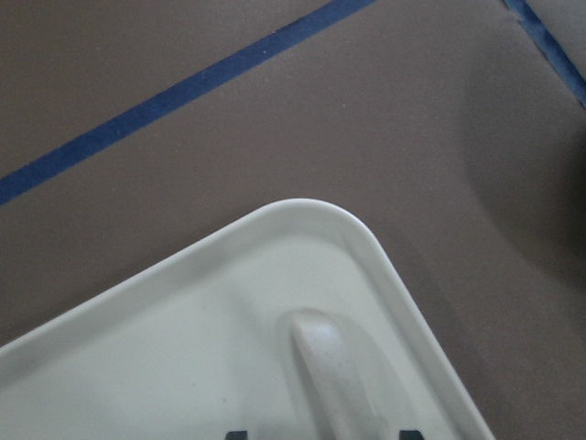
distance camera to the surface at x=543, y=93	189 mm
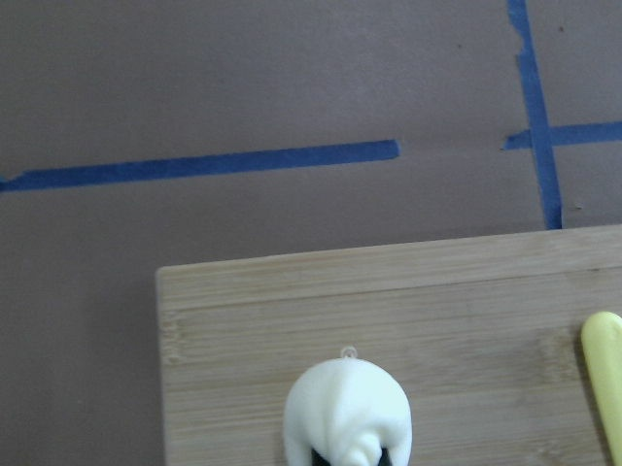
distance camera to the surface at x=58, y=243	214 mm
